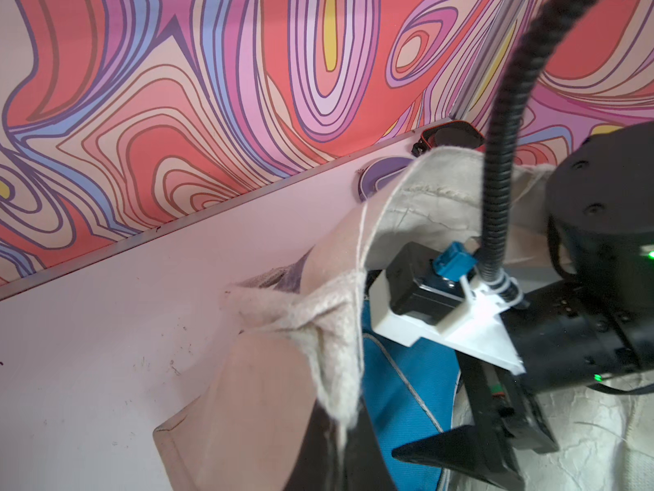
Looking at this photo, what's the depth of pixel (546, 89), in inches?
24.2 in
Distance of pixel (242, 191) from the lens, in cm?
56.2 cm
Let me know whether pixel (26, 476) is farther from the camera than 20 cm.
Yes
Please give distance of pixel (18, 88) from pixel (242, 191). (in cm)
31.1 cm
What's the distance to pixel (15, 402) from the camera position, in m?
0.339 m
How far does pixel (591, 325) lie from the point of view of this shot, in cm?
14.8 cm
